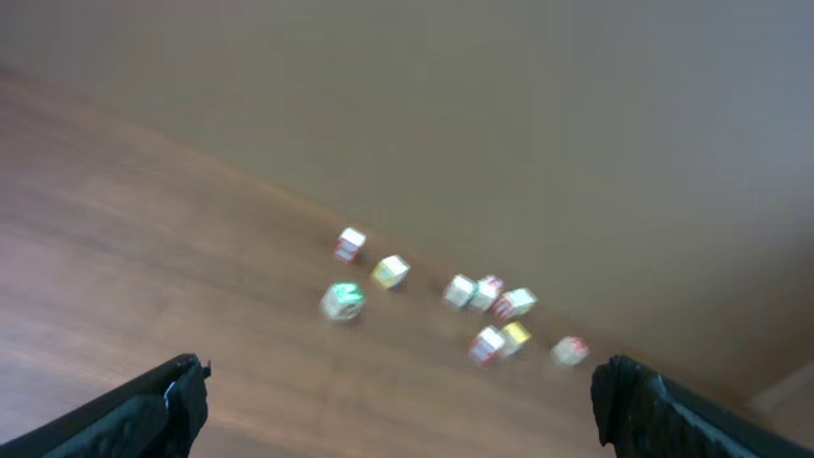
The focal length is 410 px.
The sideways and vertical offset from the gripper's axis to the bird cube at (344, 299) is 7.0 cm left and 19.7 cm down.
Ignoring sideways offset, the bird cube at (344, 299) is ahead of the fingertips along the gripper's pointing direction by 30.4 cm.
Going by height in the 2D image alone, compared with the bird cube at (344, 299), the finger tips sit lower.
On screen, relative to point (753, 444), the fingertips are higher.
